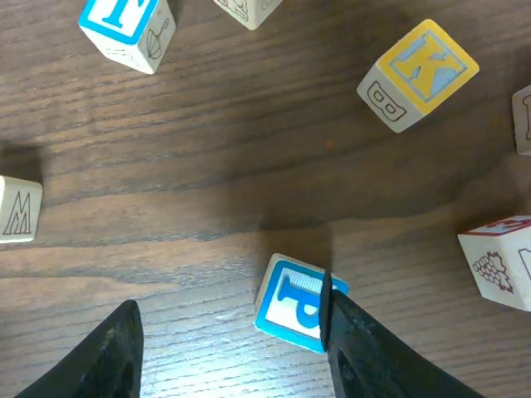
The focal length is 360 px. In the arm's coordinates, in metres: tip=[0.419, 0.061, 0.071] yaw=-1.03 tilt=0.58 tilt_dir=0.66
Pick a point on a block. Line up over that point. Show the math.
Block: pixel (425, 67)
Going straight down, the gripper lands at: (238, 293)
Error right in the picture ~ 0.077 m
Error up in the picture ~ 0.094 m
Picture right, in the arm's axes = (cos(yaw), sin(yaw)) = (cos(-1.03), sin(-1.03)) = (0.515, -0.857)
Picture up, in the arm's axes = (-sin(yaw), cos(yaw)) = (0.857, 0.515)
Move = error right * picture right + error up * picture up = 0.077 * (0.515, -0.857) + 0.094 * (0.857, 0.515) = (0.120, -0.018) m
Goal = tip + move = (0.419, 0.061) + (0.120, -0.018) = (0.539, 0.043) m
Length of the move = sqrt(0.120**2 + (-0.018)**2) = 0.121 m
Already lined up (within 0.02 m)? 0.121 >= 0.02, so no
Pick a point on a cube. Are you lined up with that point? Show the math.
Cube: pixel (290, 289)
Going straight down, the gripper lands at: (238, 293)
Error right in the picture ~ 0.022 m
Error up in the picture ~ 0.005 m
Picture right, in the arm's axes = (cos(yaw), sin(yaw)) = (cos(-1.03), sin(-1.03)) = (0.515, -0.857)
Picture up, in the arm's axes = (-sin(yaw), cos(yaw)) = (0.857, 0.515)
Move = error right * picture right + error up * picture up = 0.022 * (0.515, -0.857) + 0.005 * (0.857, 0.515) = (0.016, -0.016) m
Goal = tip + move = (0.419, 0.061) + (0.016, -0.016) = (0.435, 0.045) m
Length of the move = sqrt(0.016**2 + (-0.016)**2) = 0.023 m
Lined up (within 0.02 m)? 0.023 >= 0.02, so no
